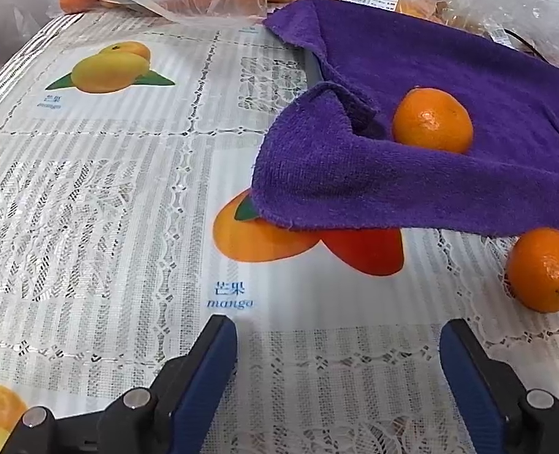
Hey, which is nearer the camera, the surface at (344, 431) or the surface at (209, 414)?
(A) the surface at (209, 414)
(B) the surface at (344, 431)
=> A
Depth reading at the surface at (320, 249)?
(A) 15mm
(B) 71mm
(C) 153mm
(D) 33mm
=> C
Distance of the surface at (255, 59) from camera < 600mm?
(A) Yes
(B) No
=> A
I want to know how far the surface at (250, 137) is from the camera.
(A) 19mm
(B) 41mm
(C) 193mm
(D) 89mm
=> C
I'd like the distance from the camera to the surface at (27, 121).
(A) 347mm
(B) 648mm
(C) 185mm
(D) 99mm
=> C
how far apart the surface at (320, 249) and the surface at (27, 121)
(A) 44mm
(B) 92mm
(C) 190mm
(D) 394mm
=> C
